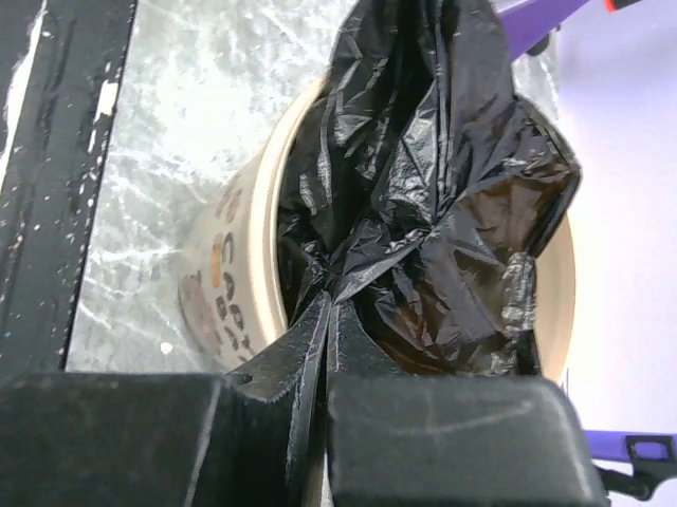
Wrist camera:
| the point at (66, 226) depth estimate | 13 inches |
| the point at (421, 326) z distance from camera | 8 inches |
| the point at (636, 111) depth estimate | 28 inches |
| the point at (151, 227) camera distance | 15 inches |
